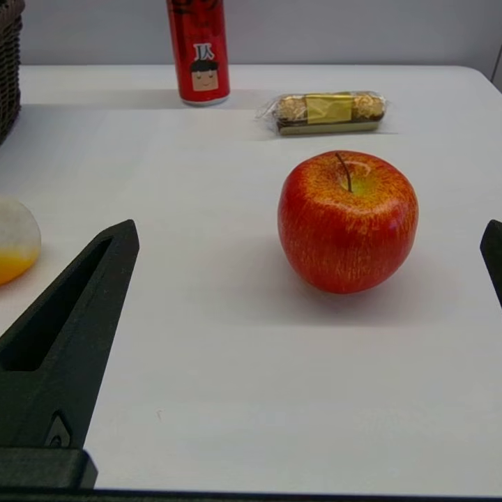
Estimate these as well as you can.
<question>I'd like to know the width of the red apple at pixel (347, 219).
(A) 7.9cm
(B) 4.6cm</question>
<answer>A</answer>
<question>How far is the red apple at pixel (347, 219) from me, looking through this camera?
(A) 49.7cm
(B) 16.4cm
(C) 34.3cm
(D) 23.7cm</question>
<answer>D</answer>
